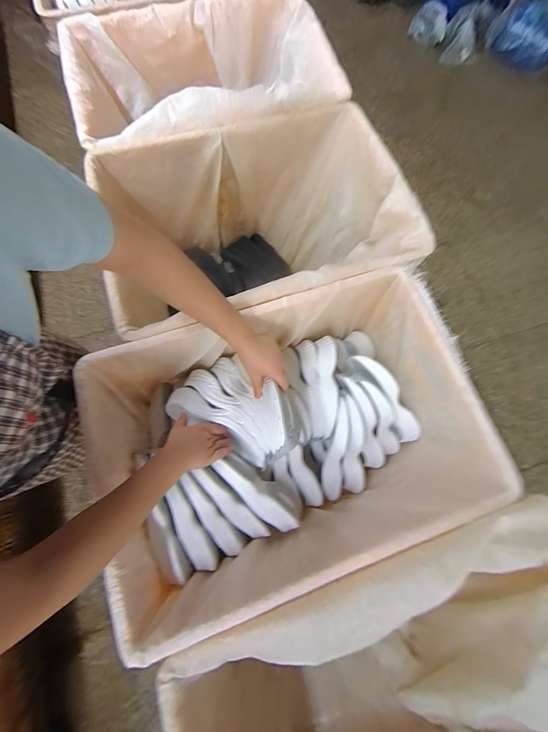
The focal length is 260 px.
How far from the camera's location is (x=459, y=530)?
41.5 cm

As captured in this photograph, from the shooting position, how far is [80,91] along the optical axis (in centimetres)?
63.7

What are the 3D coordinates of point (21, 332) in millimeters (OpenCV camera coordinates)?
(-229, -30, 240)

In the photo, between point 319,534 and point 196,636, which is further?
point 319,534

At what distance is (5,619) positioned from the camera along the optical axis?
0.242 m

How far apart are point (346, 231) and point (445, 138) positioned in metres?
1.652

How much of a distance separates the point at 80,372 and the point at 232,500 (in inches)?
14.31

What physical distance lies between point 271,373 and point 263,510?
278 millimetres

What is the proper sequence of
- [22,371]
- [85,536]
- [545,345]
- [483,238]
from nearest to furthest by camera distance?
[22,371], [85,536], [545,345], [483,238]

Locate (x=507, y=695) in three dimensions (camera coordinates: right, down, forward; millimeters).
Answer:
(381, 536, 432)

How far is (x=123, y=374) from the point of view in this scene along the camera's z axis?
1.716ft

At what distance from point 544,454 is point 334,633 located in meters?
1.546

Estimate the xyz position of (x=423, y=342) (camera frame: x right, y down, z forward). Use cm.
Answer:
(30.3, -4.7, 53.7)

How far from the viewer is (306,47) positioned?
73.3 cm

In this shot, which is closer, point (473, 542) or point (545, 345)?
point (473, 542)

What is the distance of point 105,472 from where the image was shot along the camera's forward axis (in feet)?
1.433

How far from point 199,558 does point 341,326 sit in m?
0.629

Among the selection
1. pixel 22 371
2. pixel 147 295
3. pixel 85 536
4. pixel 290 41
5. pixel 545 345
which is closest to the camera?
pixel 22 371

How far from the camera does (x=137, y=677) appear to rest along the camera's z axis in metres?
1.014

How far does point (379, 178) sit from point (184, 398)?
69.3cm

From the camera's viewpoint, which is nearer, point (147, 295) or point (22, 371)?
point (22, 371)

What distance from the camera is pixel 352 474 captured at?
65.1 cm

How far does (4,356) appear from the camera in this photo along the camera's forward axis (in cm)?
22.3
